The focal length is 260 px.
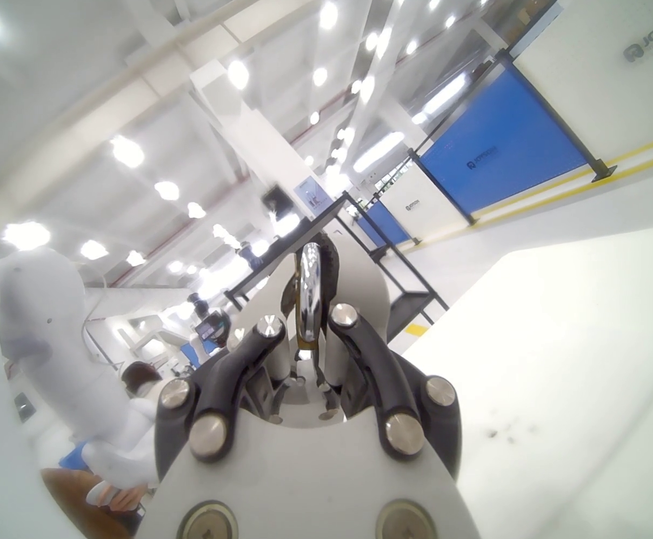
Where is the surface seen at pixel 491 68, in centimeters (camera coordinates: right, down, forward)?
(126.0, -152.1, 186.0)

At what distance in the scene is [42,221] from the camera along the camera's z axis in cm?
288.8

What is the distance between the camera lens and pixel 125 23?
1960 millimetres

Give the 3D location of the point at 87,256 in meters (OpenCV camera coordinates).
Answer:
(-3.893, -0.203, 3.920)

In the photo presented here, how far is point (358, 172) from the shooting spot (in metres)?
5.908

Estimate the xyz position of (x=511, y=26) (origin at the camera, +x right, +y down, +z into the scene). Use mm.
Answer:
(3289, -4294, 4161)

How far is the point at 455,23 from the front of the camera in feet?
14.106

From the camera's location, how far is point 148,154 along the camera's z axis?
326.7cm

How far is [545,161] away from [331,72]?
352.1cm

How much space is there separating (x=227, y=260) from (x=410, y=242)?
12.803ft

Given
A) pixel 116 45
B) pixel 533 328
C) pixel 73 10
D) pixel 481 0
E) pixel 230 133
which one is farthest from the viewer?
pixel 481 0

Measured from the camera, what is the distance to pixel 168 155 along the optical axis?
11.488ft

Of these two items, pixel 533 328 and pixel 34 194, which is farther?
pixel 34 194

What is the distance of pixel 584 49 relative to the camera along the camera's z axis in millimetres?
1366

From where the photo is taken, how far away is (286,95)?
154.35 inches

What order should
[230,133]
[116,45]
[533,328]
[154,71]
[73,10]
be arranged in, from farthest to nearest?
[230,133] > [154,71] > [116,45] > [73,10] > [533,328]

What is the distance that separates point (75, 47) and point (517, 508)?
3.536 m

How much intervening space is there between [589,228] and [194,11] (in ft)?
12.373

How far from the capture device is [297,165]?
3.267 meters

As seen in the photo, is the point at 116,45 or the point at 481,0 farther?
the point at 481,0

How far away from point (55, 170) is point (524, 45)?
404.3 cm

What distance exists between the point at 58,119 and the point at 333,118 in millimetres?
4278

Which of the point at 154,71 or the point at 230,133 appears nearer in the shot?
the point at 154,71
